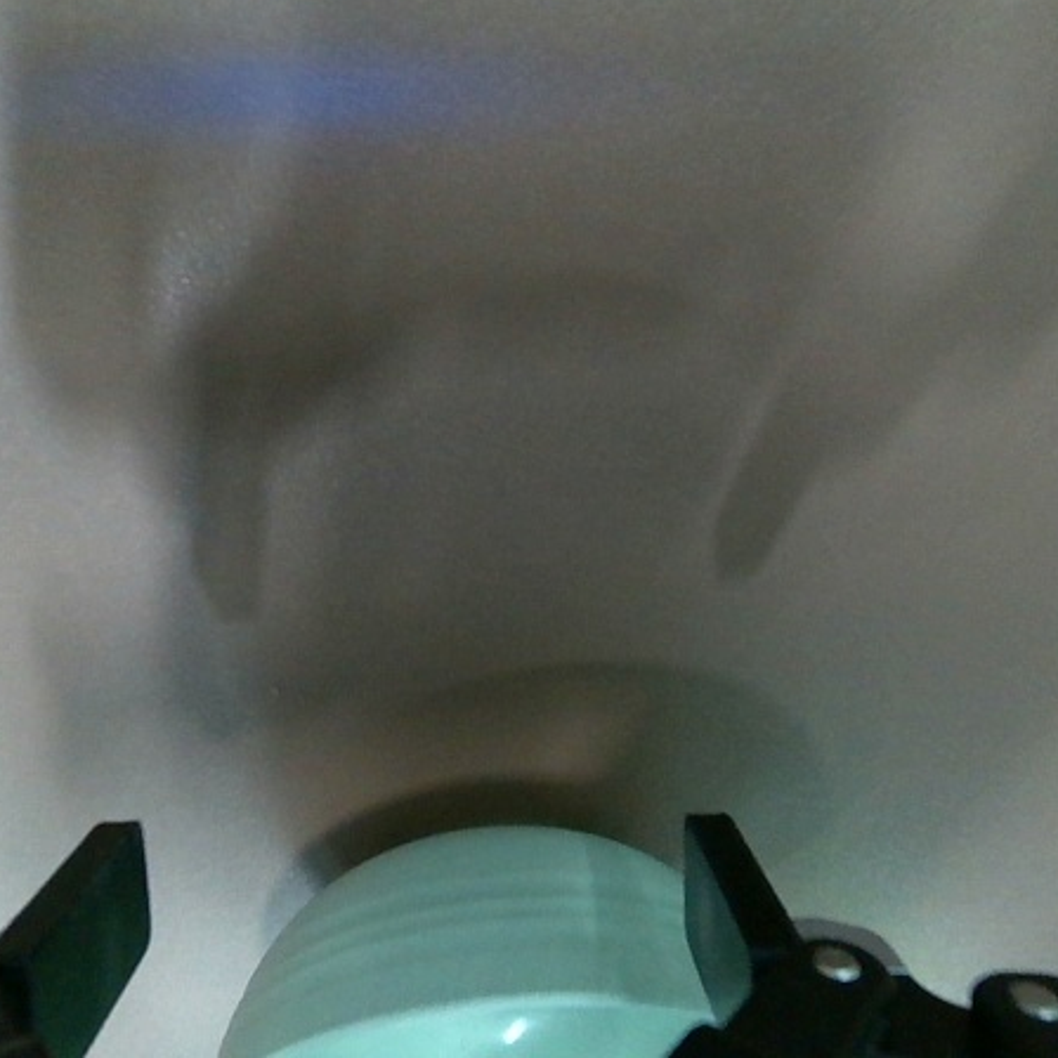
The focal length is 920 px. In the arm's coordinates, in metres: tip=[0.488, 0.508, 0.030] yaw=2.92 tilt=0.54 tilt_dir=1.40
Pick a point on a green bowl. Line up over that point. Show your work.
Green bowl: pixel (513, 941)
Spot straight below the gripper: (420, 697)
Gap right in the picture ≈ 0.016 m
Gap up in the picture ≈ -0.017 m
Picture right, in the arm's axes = (cos(yaw), sin(yaw)) = (cos(2.92), sin(2.92)) = (-0.976, 0.220)
Picture up, in the arm's axes = (-sin(yaw), cos(yaw)) = (-0.220, -0.976)
Move = gap right × picture right + gap up × picture up = 0.016 × (-0.976, 0.220) + (-0.017) × (-0.220, -0.976) = (-0.012, 0.020) m
Target = tip + move = (0.488, 0.508) + (-0.012, 0.020) = (0.476, 0.528) m
Distance to move = √((-0.012)² + 0.020²) = 0.023 m
Lined up already (within 0.02 m)? 0.023 ≥ 0.02, so no
